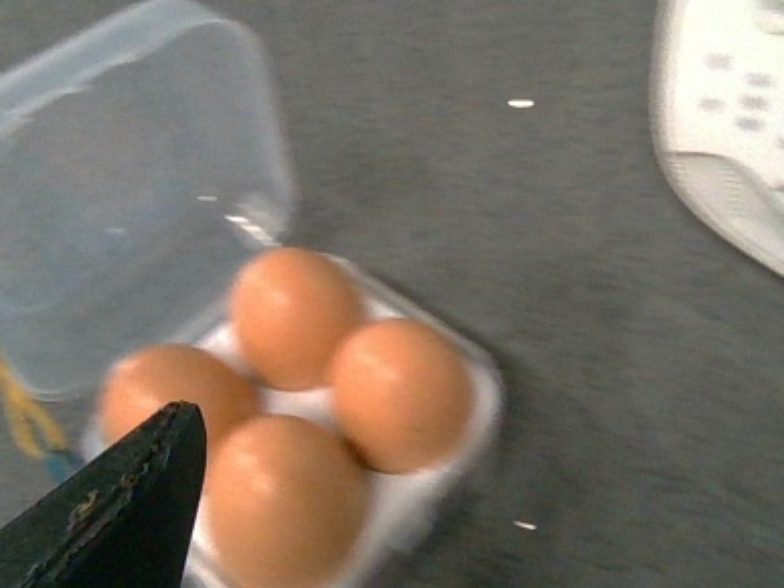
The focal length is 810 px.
From the camera's view, does the top egg @ <296, 305> add to the count of things on the gripper's right side?
=> no
If the robot turns its camera a little to the right, does the box @ <31, 199> move toward the middle of the view?
=> no
From the camera's view, which way would the top egg @ <296, 305> have to be slid to move it toward the gripper, right or left?
=> right
